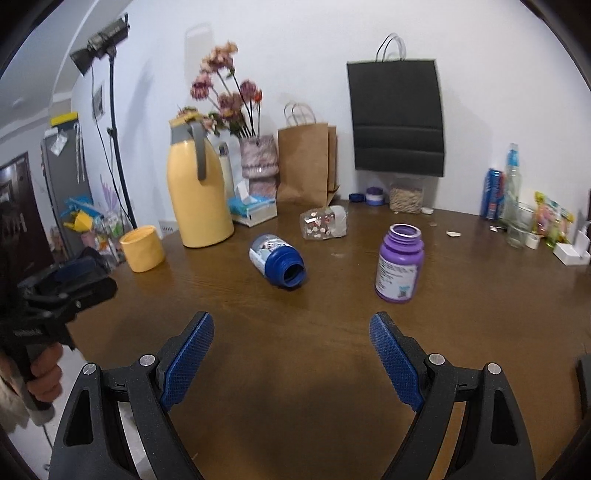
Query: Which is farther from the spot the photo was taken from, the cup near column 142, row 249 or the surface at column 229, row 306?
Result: The cup near column 142, row 249 is further away.
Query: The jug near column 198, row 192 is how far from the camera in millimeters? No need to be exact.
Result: The jug near column 198, row 192 sits about 446 millimetres away.
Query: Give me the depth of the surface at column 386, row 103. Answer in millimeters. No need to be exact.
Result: 456 millimetres or so.
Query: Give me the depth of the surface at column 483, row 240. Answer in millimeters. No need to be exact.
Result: Roughly 412 millimetres from the viewpoint.
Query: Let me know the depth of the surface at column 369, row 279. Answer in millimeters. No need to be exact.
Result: Around 344 millimetres.
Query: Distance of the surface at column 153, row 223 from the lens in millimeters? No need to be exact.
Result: It's about 1354 millimetres away.
